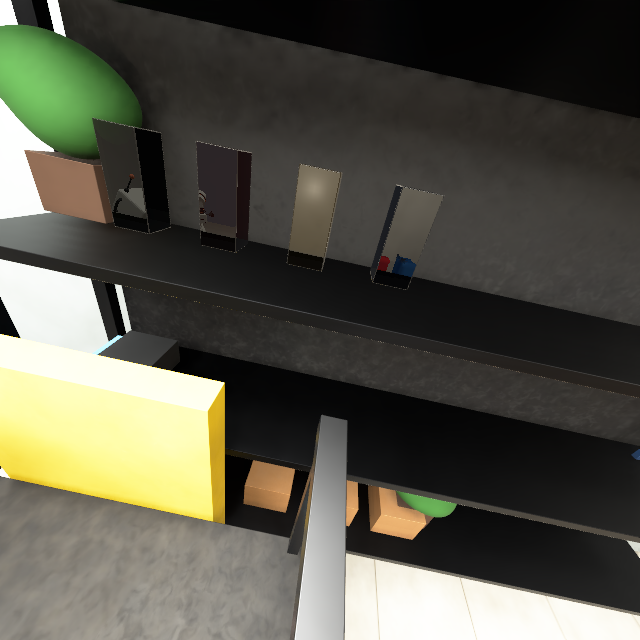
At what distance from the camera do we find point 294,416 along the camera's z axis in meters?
0.886

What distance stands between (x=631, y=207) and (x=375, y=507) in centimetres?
129.1

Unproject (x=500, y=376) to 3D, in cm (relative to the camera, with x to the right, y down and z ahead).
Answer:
(69.7, 21.8, 99.5)

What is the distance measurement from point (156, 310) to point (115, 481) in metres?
0.576

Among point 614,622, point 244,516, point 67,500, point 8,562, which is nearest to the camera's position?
point 8,562

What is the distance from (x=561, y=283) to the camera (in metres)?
0.798

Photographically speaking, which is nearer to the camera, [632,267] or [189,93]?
[189,93]

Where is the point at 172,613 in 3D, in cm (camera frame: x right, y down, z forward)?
(-33.7, 67.0, 58.8)

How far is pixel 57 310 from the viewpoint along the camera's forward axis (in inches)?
48.86

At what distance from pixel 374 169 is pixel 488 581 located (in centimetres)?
155.4

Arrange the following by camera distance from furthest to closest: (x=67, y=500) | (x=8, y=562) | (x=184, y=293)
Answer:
1. (x=67, y=500)
2. (x=8, y=562)
3. (x=184, y=293)

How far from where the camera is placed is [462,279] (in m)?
0.824

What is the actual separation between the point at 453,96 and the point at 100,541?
141.4cm

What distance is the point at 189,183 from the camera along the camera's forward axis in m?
0.767

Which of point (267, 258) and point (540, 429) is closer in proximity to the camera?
point (267, 258)

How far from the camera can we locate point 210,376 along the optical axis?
967 mm

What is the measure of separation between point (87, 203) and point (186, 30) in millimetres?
469

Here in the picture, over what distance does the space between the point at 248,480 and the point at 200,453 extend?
0.545m

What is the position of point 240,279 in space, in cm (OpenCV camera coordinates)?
(-17.5, -8.9, 56.7)

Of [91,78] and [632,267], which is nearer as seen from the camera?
[91,78]

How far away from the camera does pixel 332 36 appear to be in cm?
52.4

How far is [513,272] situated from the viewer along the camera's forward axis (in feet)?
2.615

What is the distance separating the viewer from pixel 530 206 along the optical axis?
706 mm
